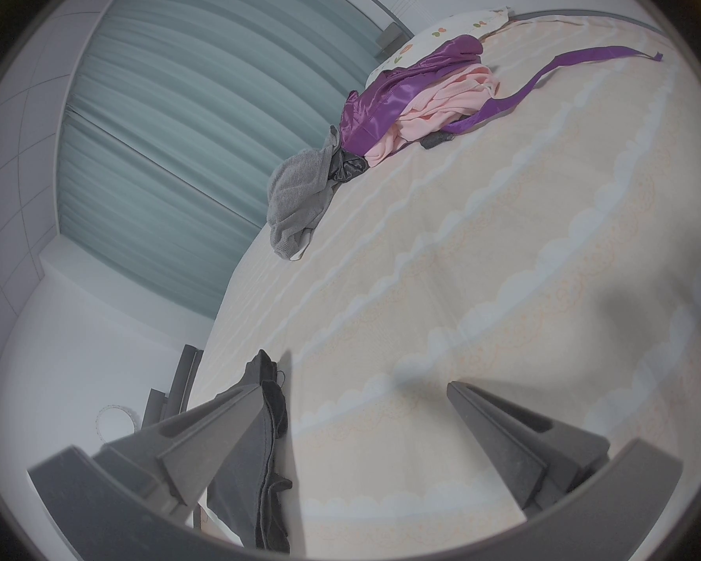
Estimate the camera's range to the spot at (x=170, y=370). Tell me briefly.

Roughly 189.8 cm from the viewpoint.

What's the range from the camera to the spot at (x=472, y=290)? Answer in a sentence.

It's about 11.2 cm away.

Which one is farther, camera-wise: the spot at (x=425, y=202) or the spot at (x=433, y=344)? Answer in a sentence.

That would be the spot at (x=425, y=202).

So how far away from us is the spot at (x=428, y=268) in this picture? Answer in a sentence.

It's about 14.5 cm away.

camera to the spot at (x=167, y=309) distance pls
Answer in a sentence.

The depth is 195.8 cm.

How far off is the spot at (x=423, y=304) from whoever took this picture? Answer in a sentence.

It's roughly 13.4 cm from the lens.

